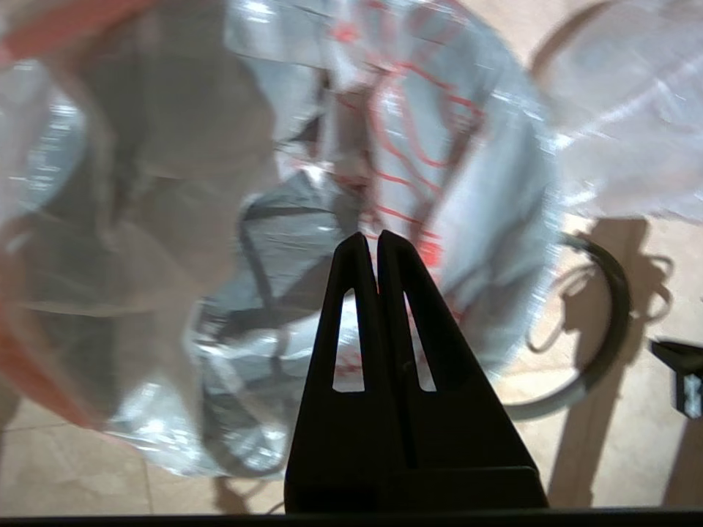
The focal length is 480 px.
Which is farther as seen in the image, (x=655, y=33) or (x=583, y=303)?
(x=583, y=303)

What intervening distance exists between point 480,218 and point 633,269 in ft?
1.57

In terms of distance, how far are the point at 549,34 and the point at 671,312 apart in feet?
1.36

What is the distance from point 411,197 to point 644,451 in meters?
0.72

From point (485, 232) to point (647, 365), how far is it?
575 millimetres

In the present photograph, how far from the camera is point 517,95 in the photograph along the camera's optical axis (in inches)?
8.13

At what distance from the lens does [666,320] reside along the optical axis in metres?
0.67

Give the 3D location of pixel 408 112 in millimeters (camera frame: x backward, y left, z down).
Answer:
(-225, -26, -71)

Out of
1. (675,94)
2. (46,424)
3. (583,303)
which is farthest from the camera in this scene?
(583,303)

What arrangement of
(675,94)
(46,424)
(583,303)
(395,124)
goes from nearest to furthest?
(395,124) < (675,94) < (46,424) < (583,303)

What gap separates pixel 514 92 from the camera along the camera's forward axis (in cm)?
20.6

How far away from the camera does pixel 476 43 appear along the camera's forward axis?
0.20 metres

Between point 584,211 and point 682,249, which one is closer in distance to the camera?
point 584,211

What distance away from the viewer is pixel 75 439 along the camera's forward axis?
0.52 m

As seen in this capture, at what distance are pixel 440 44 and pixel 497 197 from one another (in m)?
0.08

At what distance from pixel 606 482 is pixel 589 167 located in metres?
0.54

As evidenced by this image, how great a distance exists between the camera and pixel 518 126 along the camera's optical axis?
21.5 cm

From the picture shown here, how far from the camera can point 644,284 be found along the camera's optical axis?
639mm

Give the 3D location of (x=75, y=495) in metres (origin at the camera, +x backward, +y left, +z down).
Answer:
(-0.535, 0.324, 0.272)

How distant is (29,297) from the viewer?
0.20 metres

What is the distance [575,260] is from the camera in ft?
1.98

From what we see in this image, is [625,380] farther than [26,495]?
Yes

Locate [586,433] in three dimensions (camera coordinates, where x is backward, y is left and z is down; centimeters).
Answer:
(-69.9, -33.7, 24.6)
